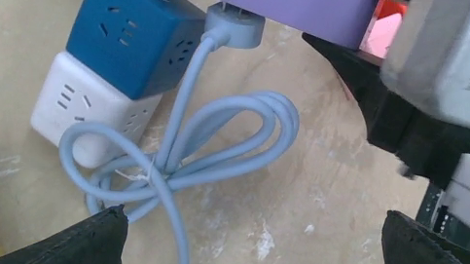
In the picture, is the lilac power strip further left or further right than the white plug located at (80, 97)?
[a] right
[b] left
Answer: a
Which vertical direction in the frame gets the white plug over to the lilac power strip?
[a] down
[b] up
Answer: b
